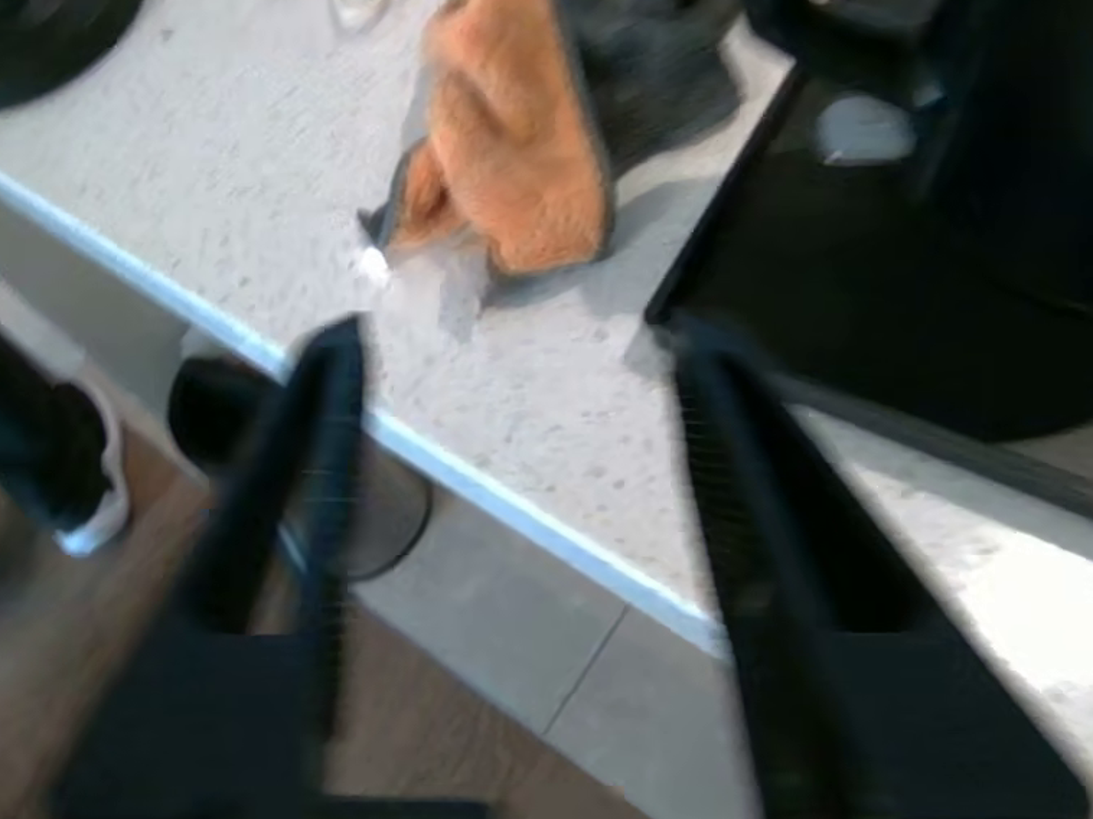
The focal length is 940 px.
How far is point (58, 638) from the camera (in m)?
1.25
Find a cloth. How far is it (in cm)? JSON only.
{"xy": [584, 19], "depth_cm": 34.2}
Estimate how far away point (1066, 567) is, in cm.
25.9
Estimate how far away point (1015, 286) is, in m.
0.29
